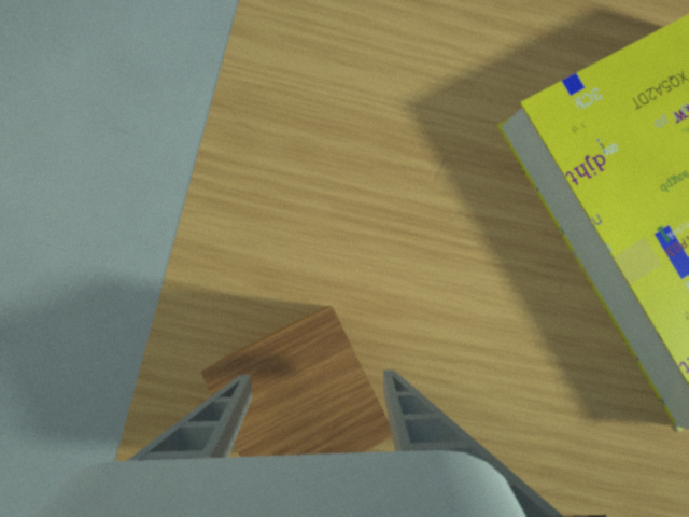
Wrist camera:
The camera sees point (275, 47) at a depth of 8.7 inches.
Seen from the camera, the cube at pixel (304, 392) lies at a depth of 6.0 inches.
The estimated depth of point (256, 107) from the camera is 8.5 inches.
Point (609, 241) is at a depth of 7.8 inches.
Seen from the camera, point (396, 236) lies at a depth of 8.5 inches.
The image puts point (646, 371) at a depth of 8.6 inches.
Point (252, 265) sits 8.2 inches from the camera.
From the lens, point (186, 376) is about 7.8 inches away.
